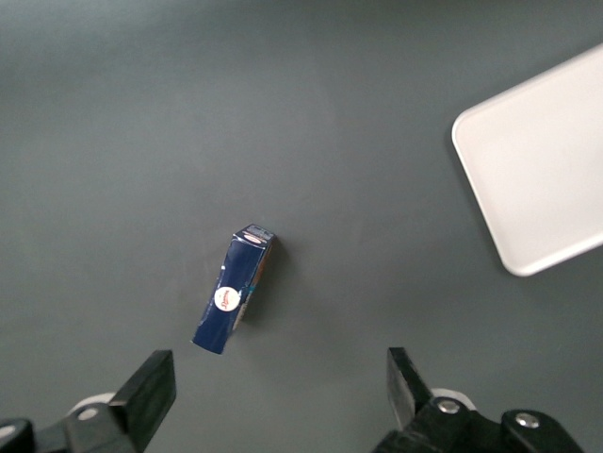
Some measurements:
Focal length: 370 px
Prompt: What depth does the camera see the spot at pixel (253,168) at? Answer in cm.
Response: ~55.9 cm

Prompt: If I'm looking through this camera, how far away is the spot at pixel (161,142)? Answer in cm.
Response: ~55.8 cm

Prompt: In this picture, how far from the camera is the spot at pixel (317,276)? Answer in cm.
Response: ~57.8 cm

Prompt: Work out how far the spot at pixel (194,37) is from the camera's viewpoint. Answer in cm.
Response: ~53.7 cm

Prompt: What's the distance to the spot at pixel (149,48) from the camera position? Answer in cm.
Response: ~54.1 cm

Prompt: How much distance separates the camera from the spot at pixel (510,234)? Answer in cm.
Response: ~55.7 cm

